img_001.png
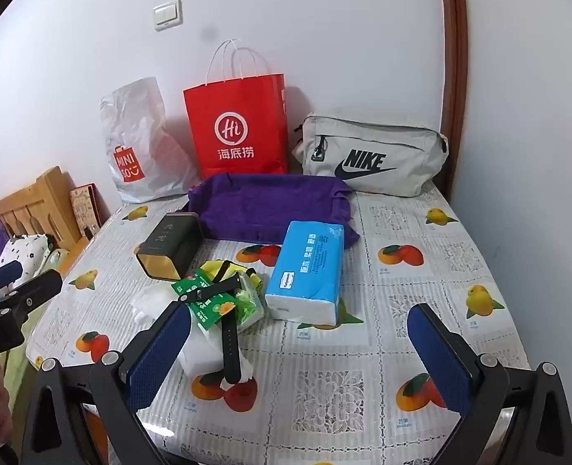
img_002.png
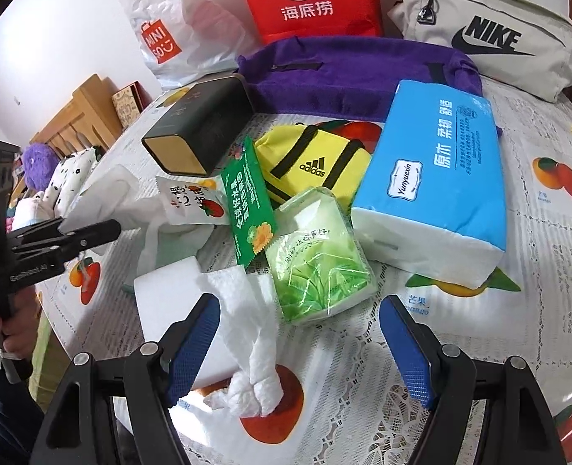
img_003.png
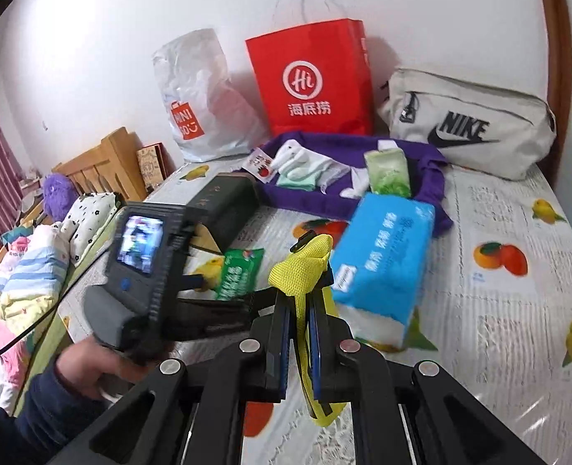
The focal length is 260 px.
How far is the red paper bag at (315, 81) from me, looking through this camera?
around 17.4 inches
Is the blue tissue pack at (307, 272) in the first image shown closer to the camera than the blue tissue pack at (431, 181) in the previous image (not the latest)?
no
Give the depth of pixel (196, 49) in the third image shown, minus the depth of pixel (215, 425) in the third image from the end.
7.7 inches
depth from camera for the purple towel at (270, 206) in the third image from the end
around 22.2 inches
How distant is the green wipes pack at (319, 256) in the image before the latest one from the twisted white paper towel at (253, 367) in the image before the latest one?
around 2.8 inches
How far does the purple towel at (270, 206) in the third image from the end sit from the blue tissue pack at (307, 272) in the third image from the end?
around 10.6 inches
